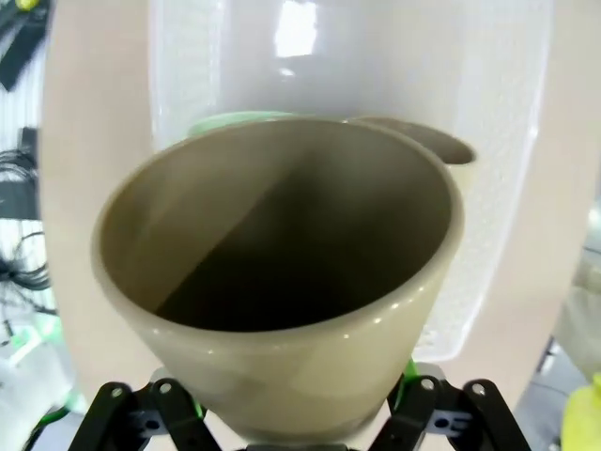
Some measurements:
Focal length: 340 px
- farther from camera (point column 323, row 154 vs point column 376, row 89): point column 376, row 89
- distance camera to point column 273, row 181 (mm): 126
- point column 100, row 85 camera range (mm): 241
- depth at point column 53, row 102 (mm): 242
- point column 54, row 14 z-depth (mm): 213
- point column 96, row 318 range from camera (mm): 309
- true distance point column 323, row 154 to point column 100, row 85 (mm): 244
